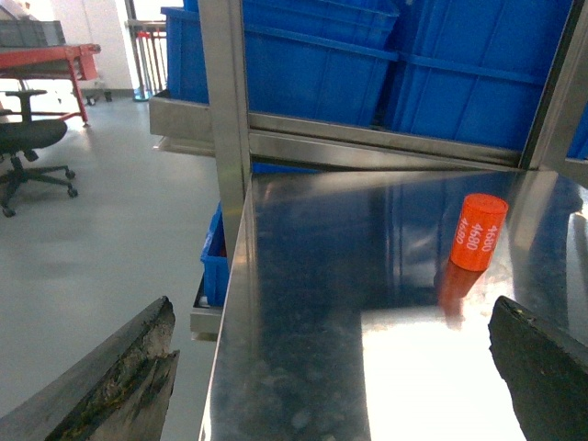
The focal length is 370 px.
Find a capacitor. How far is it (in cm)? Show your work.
Location: (478, 232)
Opposite edges: (464, 269), (488, 195)
Span in pixels = √((488 − 464)² + (269 − 195)²) = 78 px
True span ≈ 9.3 cm
Depth = focal length × true span ÷ span in pixels = 370 × 9.3 ÷ 78 = 44.1 cm
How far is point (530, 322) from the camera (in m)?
0.09
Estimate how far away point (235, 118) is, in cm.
66.7
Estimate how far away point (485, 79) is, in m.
0.74
